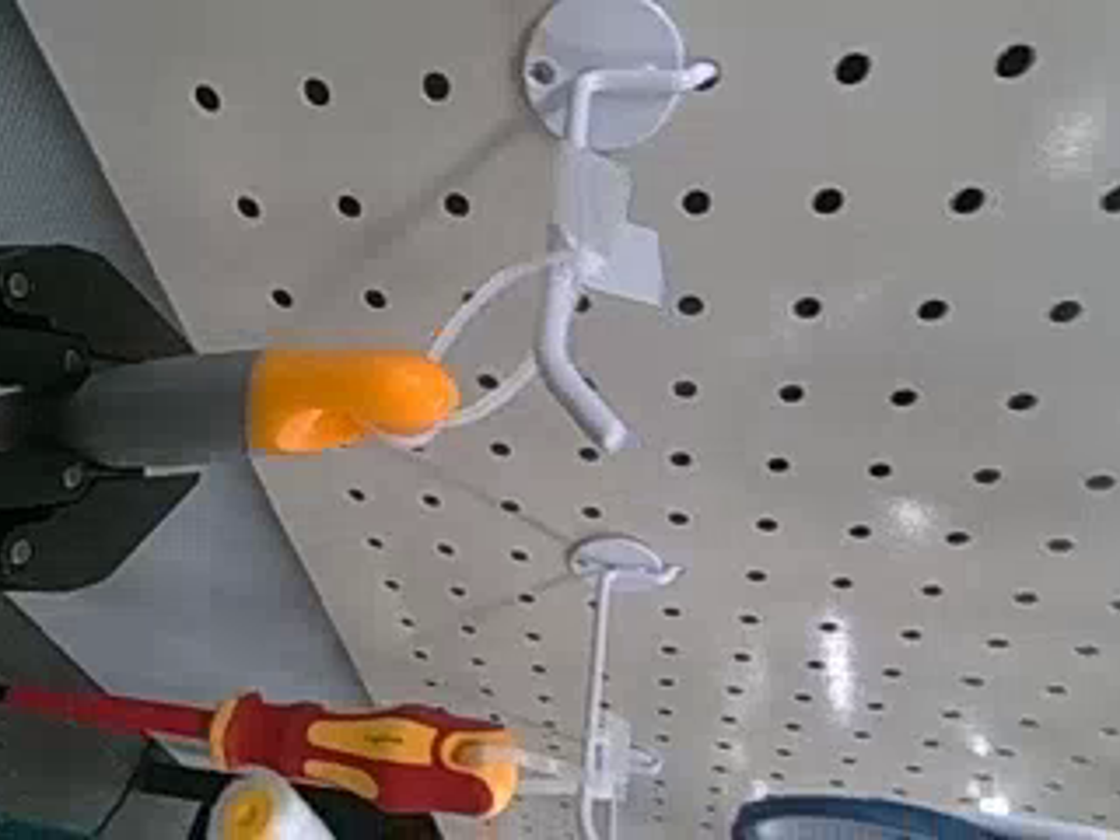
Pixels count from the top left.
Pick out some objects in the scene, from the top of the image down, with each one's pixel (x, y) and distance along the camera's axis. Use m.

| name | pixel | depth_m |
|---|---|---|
| white metal hook | [586, 407] | 0.093 |
| white metal hook | [614, 561] | 0.275 |

